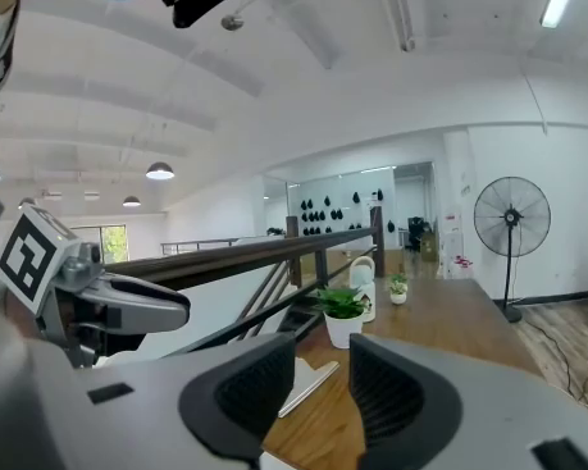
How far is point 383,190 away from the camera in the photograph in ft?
12.722

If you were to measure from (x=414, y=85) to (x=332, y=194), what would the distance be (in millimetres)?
3042

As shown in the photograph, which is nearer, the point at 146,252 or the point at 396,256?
the point at 396,256

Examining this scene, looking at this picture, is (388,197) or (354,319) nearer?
(354,319)

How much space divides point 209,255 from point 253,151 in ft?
11.419

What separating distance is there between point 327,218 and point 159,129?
168.70 inches

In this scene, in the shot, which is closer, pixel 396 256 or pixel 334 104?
pixel 334 104

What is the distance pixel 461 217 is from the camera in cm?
228.3

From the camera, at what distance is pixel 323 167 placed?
4587mm

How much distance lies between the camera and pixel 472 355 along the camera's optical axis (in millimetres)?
287

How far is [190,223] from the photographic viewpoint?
514.9 centimetres

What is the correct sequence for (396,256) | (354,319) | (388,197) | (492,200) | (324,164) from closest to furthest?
1. (354,319)
2. (492,200)
3. (396,256)
4. (388,197)
5. (324,164)

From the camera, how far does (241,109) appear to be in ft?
11.730

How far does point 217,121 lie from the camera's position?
3.832 m

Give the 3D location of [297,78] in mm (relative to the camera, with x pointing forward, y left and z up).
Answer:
(2790, 18, 2704)

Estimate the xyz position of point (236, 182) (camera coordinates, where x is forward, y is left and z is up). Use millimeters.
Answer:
(3860, 1199, 1072)

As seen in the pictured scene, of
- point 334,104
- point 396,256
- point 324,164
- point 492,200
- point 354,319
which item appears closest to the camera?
point 354,319

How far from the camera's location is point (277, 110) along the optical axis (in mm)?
3081

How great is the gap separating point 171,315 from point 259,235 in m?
3.690

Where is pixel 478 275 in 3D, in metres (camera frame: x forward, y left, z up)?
(1.581, -2.108, -0.488)

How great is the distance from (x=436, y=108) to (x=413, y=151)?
187.2cm

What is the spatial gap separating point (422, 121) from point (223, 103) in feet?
11.333

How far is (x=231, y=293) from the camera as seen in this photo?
2235 millimetres
